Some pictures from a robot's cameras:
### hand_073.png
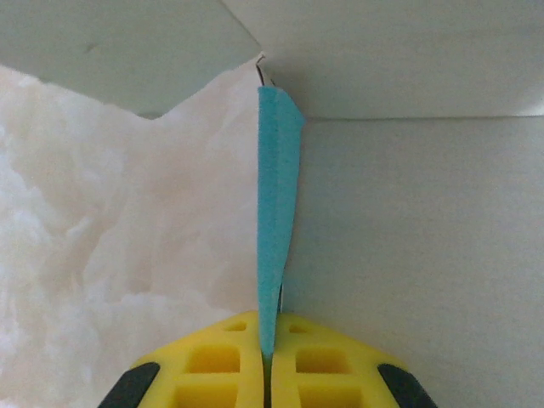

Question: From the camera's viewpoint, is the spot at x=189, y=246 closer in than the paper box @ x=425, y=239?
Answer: no

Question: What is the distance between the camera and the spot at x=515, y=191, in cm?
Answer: 7.5 cm

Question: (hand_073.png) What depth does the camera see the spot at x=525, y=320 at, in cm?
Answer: 7.3 cm

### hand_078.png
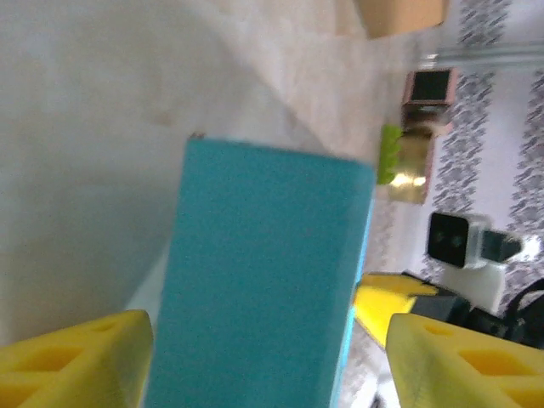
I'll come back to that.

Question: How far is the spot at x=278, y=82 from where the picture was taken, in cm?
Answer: 15.5 cm

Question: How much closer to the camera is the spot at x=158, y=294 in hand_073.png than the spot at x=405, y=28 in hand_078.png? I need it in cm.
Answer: 13.1 cm

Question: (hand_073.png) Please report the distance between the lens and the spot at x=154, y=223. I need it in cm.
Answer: 11.5 cm

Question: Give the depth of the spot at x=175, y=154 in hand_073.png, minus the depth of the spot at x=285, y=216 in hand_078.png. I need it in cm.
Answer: 3.2 cm

